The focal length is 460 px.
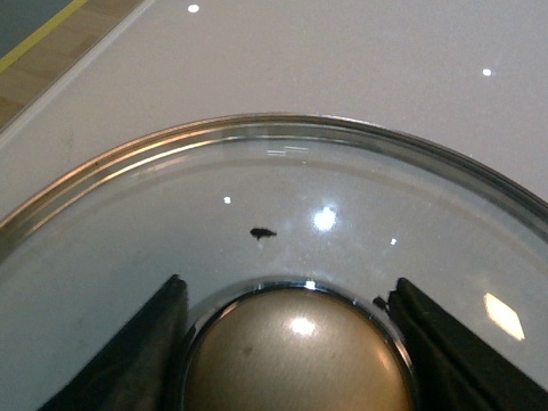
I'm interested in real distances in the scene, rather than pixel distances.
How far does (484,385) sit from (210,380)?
4.3 cm

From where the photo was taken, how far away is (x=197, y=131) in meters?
0.193

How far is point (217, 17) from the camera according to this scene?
269mm

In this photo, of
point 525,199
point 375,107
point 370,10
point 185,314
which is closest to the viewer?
point 185,314

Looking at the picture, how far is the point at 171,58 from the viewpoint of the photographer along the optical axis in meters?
0.245

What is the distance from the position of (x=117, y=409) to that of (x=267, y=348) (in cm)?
2.6

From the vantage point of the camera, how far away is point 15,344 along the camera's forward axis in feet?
0.497

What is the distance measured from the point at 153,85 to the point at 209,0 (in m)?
0.085

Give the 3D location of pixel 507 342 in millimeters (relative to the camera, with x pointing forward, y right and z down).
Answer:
(156, 77, 45)

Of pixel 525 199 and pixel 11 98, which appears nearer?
pixel 525 199

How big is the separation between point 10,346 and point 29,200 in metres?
0.055

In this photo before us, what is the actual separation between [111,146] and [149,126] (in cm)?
2.0

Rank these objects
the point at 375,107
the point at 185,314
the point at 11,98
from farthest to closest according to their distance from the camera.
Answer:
the point at 11,98 > the point at 375,107 > the point at 185,314

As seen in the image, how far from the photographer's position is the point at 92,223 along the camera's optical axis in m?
0.177

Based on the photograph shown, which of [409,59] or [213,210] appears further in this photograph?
[409,59]

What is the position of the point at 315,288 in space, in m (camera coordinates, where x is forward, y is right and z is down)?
(0.086, 0.008, 0.016)

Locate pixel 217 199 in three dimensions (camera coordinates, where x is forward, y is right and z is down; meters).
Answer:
(0.185, -0.023, -0.002)

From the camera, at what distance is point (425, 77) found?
0.774 feet

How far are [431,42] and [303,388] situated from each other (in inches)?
9.05

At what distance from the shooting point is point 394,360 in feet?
0.261

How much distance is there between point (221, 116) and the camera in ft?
0.644

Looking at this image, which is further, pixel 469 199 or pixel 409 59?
pixel 409 59

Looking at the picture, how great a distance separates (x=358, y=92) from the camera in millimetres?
229
